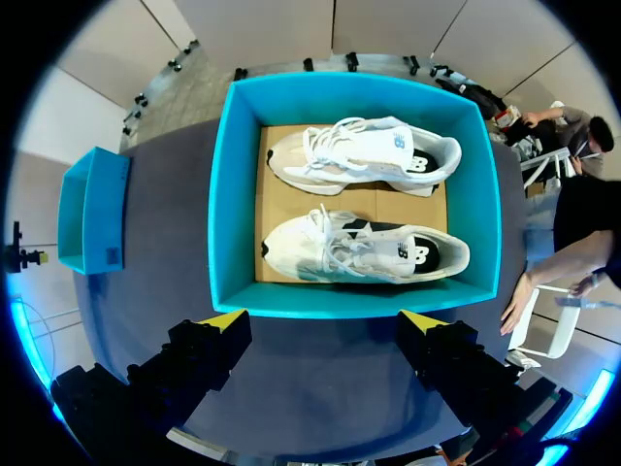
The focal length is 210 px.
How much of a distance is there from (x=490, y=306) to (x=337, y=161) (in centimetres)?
46.8

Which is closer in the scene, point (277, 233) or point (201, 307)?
point (277, 233)

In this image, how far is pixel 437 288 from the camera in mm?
266

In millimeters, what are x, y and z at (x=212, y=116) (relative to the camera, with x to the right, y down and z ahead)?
(-798, -884, 1117)

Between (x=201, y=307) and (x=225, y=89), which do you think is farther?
(x=225, y=89)

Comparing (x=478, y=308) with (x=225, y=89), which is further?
(x=225, y=89)

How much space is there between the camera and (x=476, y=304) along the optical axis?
0.345 m

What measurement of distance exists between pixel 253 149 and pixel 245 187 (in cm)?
7.4

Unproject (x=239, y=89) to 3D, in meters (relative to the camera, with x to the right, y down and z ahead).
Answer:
(-0.118, -0.208, 0.211)

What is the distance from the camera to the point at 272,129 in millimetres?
333

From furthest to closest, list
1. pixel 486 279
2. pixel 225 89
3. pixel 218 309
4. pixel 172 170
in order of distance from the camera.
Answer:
1. pixel 225 89
2. pixel 172 170
3. pixel 486 279
4. pixel 218 309

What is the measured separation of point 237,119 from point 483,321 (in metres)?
0.625

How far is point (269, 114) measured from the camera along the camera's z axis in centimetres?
29.0

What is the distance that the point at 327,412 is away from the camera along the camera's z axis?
34.6cm

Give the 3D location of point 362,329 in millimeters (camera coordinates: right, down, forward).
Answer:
(70, 165, 344)

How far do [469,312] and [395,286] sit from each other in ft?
0.765

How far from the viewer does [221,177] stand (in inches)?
8.29

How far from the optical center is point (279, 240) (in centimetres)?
27.5

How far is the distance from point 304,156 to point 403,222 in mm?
201

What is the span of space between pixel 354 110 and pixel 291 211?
0.200m

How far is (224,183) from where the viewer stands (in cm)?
21.9

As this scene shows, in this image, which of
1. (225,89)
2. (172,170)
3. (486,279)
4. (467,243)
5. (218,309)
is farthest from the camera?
(225,89)

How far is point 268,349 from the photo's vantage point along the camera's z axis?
0.344 metres
